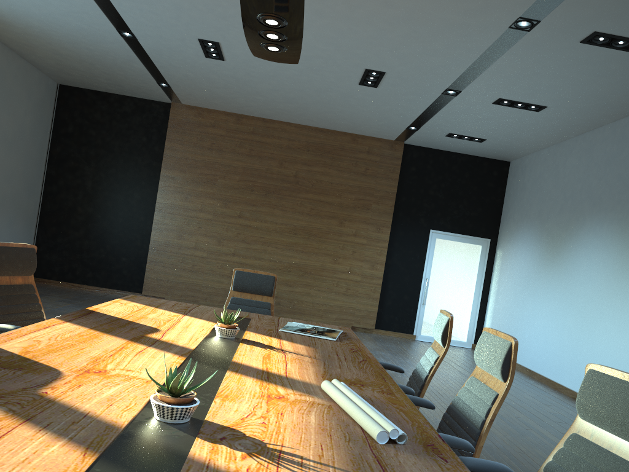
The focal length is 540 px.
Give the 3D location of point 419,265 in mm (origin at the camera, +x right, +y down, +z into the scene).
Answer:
(2026, 78, 10526)

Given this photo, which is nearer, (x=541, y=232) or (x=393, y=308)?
(x=541, y=232)

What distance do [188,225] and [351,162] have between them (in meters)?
3.29

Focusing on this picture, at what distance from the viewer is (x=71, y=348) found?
228 centimetres

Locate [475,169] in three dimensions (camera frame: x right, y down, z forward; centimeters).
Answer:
(312, -178, 1054)

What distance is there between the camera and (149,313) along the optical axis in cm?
354

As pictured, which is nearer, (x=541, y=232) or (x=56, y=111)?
(x=541, y=232)

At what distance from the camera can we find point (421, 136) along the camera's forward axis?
9725 millimetres

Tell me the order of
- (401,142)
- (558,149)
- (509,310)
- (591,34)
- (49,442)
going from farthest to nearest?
1. (401,142)
2. (509,310)
3. (558,149)
4. (591,34)
5. (49,442)

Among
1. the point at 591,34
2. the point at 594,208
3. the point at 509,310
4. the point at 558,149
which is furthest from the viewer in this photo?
the point at 509,310

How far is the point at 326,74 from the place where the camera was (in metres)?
7.20

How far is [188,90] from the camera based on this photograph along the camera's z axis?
29.7 feet

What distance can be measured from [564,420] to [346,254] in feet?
17.3

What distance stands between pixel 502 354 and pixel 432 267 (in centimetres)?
825

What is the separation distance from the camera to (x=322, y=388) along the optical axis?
2.24 m

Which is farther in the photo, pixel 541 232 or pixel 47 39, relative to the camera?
pixel 541 232

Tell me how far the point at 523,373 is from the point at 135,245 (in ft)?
23.5

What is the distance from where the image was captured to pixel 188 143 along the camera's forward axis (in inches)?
399

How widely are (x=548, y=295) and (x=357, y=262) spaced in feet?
11.4

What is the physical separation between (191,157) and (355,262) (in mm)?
3648

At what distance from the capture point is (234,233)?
10.2 meters

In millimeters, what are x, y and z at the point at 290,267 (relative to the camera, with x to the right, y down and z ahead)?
(-459, 123, 10286)

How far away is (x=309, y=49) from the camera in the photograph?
640 cm
